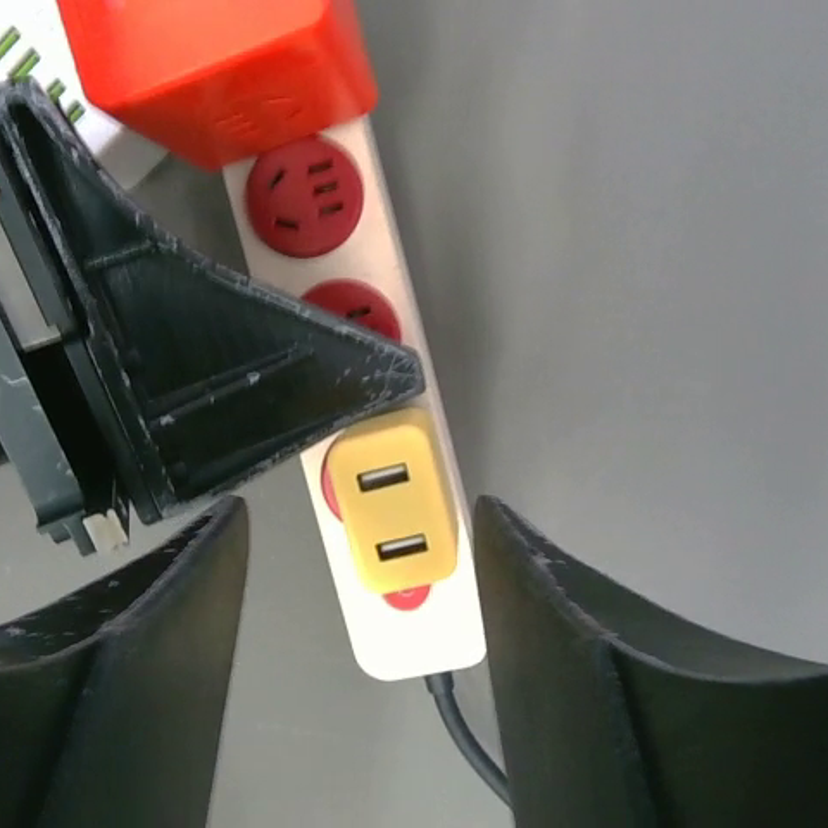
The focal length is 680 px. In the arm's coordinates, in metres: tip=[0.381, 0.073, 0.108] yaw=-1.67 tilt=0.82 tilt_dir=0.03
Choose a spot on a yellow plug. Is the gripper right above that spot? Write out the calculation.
Yellow plug: pixel (387, 473)
Going straight down, the gripper lands at: (381, 485)
Offset right in the image ~ 0.002 m
Offset up in the image ~ 0.003 m
Image right, in the arm's axes = (cos(yaw), sin(yaw)) = (cos(-1.67), sin(-1.67)) = (-0.099, -0.995)
Image up, in the arm's axes = (-sin(yaw), cos(yaw)) = (0.995, -0.099)
Move = offset right * image right + offset up * image up = 0.002 * (-0.099, -0.995) + 0.003 * (0.995, -0.099) = (0.003, -0.002) m
Goal = tip + move = (0.381, 0.073) + (0.003, -0.002) = (0.384, 0.071) m
Distance to move = sqrt(0.003**2 + (-0.002)**2) = 0.004 m
Lined up (within 0.02 m)? 0.004 < 0.02, so yes
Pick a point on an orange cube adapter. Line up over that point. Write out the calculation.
Orange cube adapter: pixel (223, 81)
Going straight down, the gripper lands at: (381, 485)
Offset right in the image ~ -0.033 m
Offset up in the image ~ 0.096 m
Image right, in the arm's axes = (cos(yaw), sin(yaw)) = (cos(-1.67), sin(-1.67)) = (-0.099, -0.995)
Image up, in the arm's axes = (-sin(yaw), cos(yaw)) = (0.995, -0.099)
Move = offset right * image right + offset up * image up = -0.033 * (-0.099, -0.995) + 0.096 * (0.995, -0.099) = (0.099, 0.023) m
Goal = tip + move = (0.381, 0.073) + (0.099, 0.023) = (0.480, 0.096) m
Distance to move = sqrt(0.099**2 + 0.023**2) = 0.102 m
Lined up already (within 0.02 m)? 0.102 >= 0.02, so no
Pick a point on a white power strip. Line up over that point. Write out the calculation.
White power strip: pixel (437, 637)
Going straight down, the gripper lands at: (381, 485)
Offset right in the image ~ 0.014 m
Offset up in the image ~ -0.053 m
Image right, in the arm's axes = (cos(yaw), sin(yaw)) = (cos(-1.67), sin(-1.67)) = (-0.099, -0.995)
Image up, in the arm's axes = (-sin(yaw), cos(yaw)) = (0.995, -0.099)
Move = offset right * image right + offset up * image up = 0.014 * (-0.099, -0.995) + (-0.053) * (0.995, -0.099) = (-0.054, -0.009) m
Goal = tip + move = (0.381, 0.073) + (-0.054, -0.009) = (0.327, 0.064) m
Distance to move = sqrt((-0.054)**2 + (-0.009)**2) = 0.055 m
Lined up already (within 0.02 m)? 0.055 >= 0.02, so no
